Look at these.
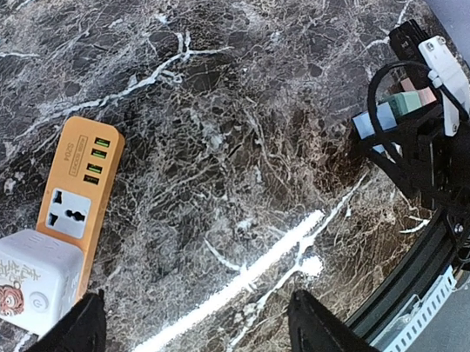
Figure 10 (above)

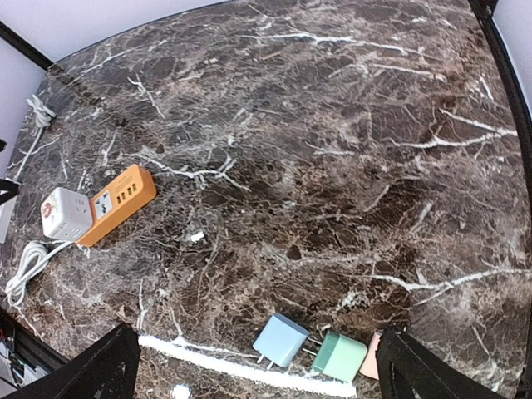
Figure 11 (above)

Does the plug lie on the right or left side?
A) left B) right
A)
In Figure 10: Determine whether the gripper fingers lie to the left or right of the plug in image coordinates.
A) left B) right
B)
